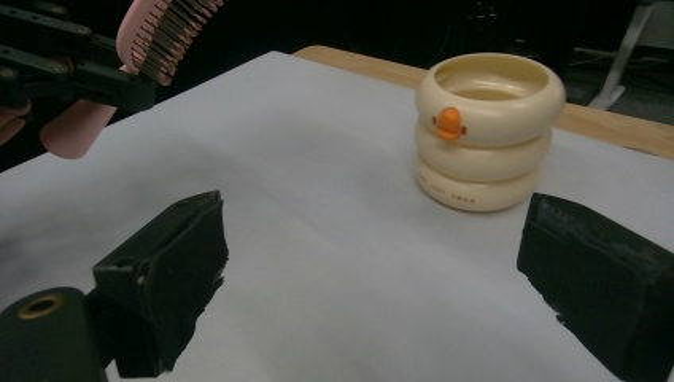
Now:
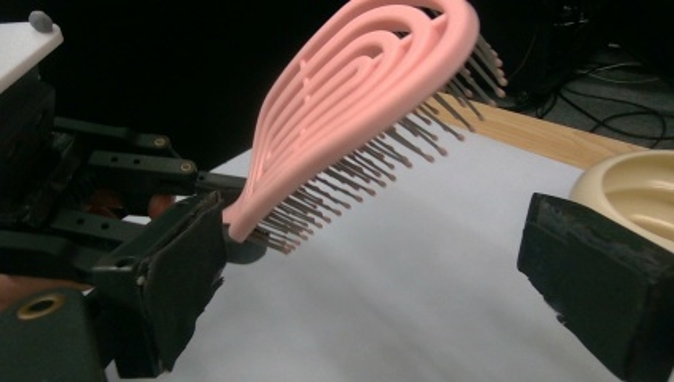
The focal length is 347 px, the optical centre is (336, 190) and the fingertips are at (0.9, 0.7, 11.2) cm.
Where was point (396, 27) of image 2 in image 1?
out of view
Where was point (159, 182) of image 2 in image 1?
[57, 40]
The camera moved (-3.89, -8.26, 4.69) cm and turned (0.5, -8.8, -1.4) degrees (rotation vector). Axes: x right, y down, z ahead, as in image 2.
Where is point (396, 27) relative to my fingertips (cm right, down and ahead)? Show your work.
In image 1: out of view, so can't triangulate
Depth by eye ≈ 10.0 cm
Right of the camera = (x - centre x) · depth / focal length = (396 - 336) · 10.0 / 347 = 1.7 cm
Down from the camera = (y - centre y) · depth / focal length = (27 - 190) · 10.0 / 347 = -4.7 cm
Offset = (right, down, depth) - fingertips = (1.7, -4.7, 10.0) - (0.9, 0.7, 11.2) = (0.8, -5.4, -1.2) cm
Between the fingers? no
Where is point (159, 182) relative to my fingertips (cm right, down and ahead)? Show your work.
In image 1: (57, 40)
Lens distortion: small
Corrected for the turn = (57, 40) rotated by (-0.5, 8.8, 1.4) degrees = (140, 53)
Parallax in y = 53 - 182 = -129 px
Pixels from centre = 53 - 190 = -137 px
Depth = (focal length · move down - pixels from centre · move ahead) / parallax = (347 · (-8.26) - (-137) · 4.69) / (-129) = (-2866.22 - (-642.53)) / (-129) = -2223.69 / (-129) = 17.2 cm
Right of the camera = (x - centre x) · depth / focal length = (159 - 336) · 17.2 / 347 = -8.8 cm
Down from the camera = (y - centre y) · depth / focal length = (182 - 190) · 17.2 / 347 = -0.4 cm
Offset = (right, down, depth) - fingertips = (-8.8, -0.4, 17.2) - (0.9, 0.7, 11.2) = (-9.7, -1.1, 6.0) cm
Between the fingers? no
